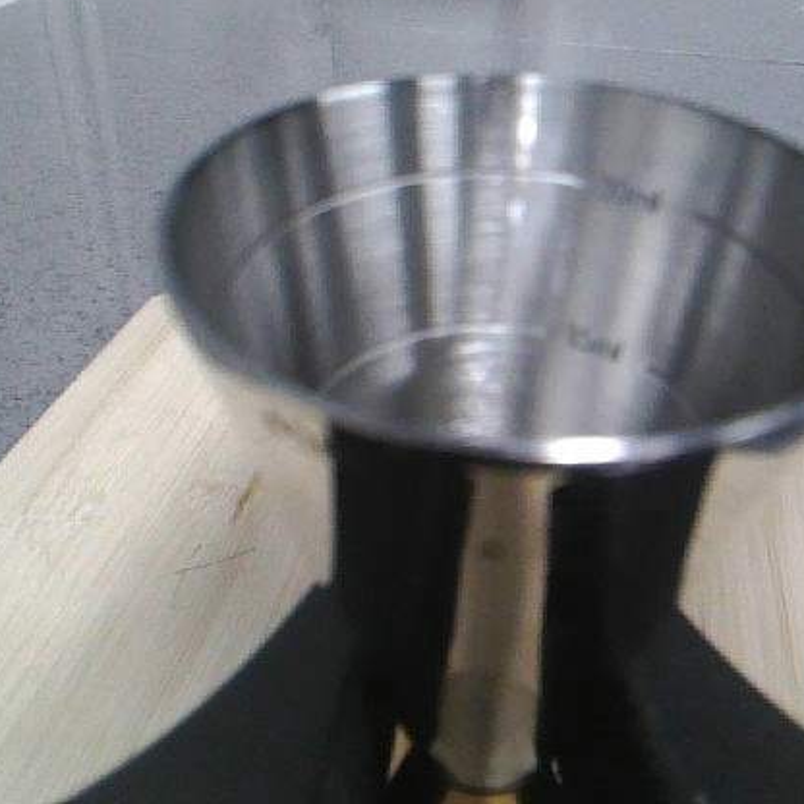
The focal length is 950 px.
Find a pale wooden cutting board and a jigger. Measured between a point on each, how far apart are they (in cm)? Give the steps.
Pale wooden cutting board: pixel (113, 571), depth ≈ 24.4 cm
Jigger: pixel (488, 310), depth ≈ 9.0 cm
Gap across the image ≈ 11.7 cm
Depth gap = 24.4 - 9.0 = 15.4 cm
Distance = sqrt(gap across the image^2 + depth gap^2) = sqrt(11.7^2 + 15.4^2) = 19.3 cm
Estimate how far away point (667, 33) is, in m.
0.796
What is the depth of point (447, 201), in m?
0.085
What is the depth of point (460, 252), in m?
0.087
